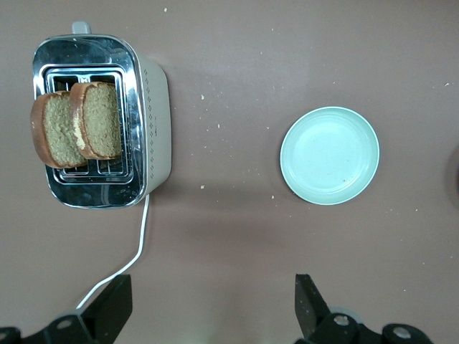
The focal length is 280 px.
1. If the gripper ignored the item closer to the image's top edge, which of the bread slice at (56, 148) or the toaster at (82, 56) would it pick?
the bread slice
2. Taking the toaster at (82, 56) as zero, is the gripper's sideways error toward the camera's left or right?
right
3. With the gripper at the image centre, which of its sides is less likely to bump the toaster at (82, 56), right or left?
right
